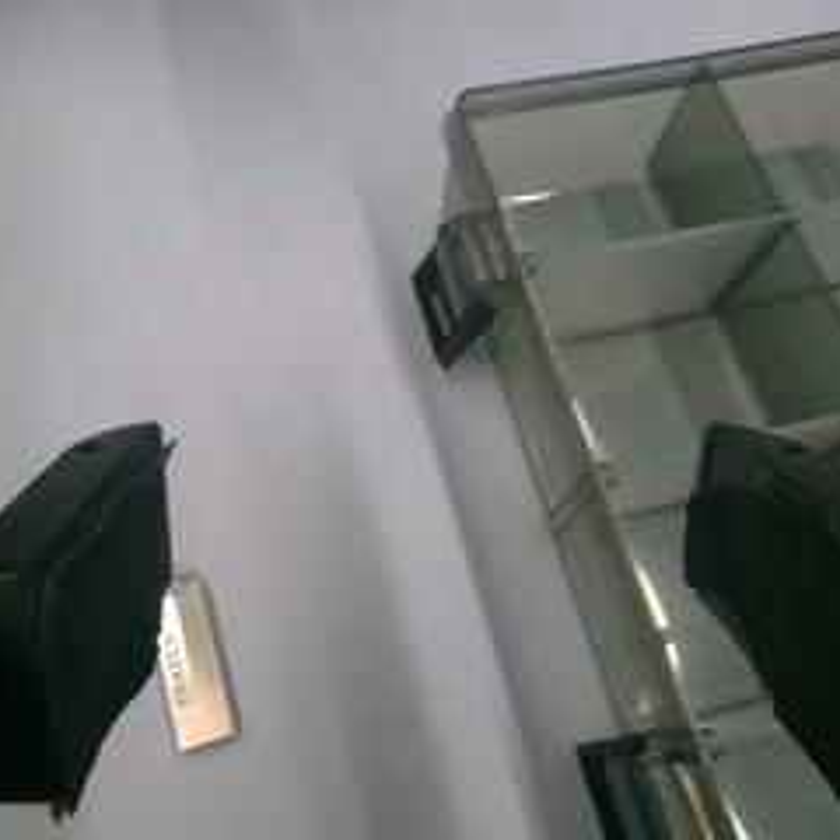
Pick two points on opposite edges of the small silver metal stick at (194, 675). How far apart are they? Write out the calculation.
Real span ~ 3.8 cm
Opposite edges: (176, 571), (207, 743)
Span in pixels = sqrt((207 - 176)**2 + (743 - 571)**2) = 175 px
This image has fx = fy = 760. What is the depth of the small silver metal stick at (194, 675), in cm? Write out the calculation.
Distance = focal length * real span / span in pixels = 760 * 3.8 / 175 = 16.5 cm
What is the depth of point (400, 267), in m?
0.209
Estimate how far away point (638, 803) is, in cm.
13.4
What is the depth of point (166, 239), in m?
0.210
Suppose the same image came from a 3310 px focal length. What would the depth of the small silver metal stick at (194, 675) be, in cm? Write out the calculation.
Distance = focal length * real span / span in pixels = 3310 * 3.8 / 175 = 71.9 cm
